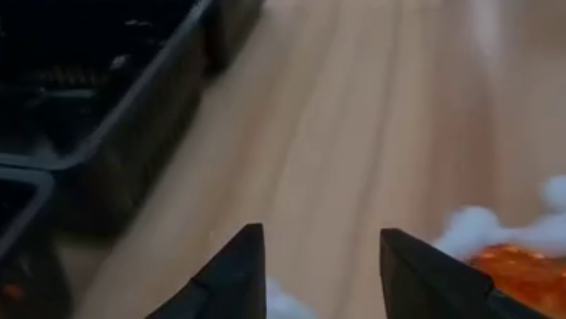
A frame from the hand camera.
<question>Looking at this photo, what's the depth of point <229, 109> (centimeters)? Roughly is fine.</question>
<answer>23 centimeters</answer>
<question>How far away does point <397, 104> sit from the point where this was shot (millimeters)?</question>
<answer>217 millimeters</answer>
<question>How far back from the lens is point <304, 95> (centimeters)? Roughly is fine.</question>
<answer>23 centimeters</answer>
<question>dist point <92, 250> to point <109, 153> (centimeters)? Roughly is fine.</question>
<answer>5 centimeters</answer>
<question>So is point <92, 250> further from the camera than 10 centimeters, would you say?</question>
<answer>yes</answer>
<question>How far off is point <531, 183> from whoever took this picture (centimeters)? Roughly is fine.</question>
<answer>17 centimeters</answer>
